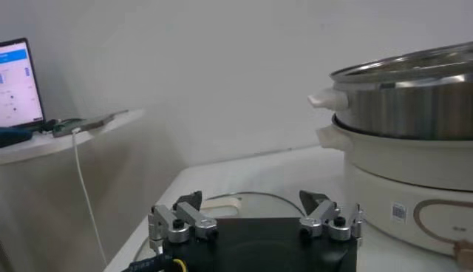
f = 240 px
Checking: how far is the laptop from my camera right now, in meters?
0.66m.
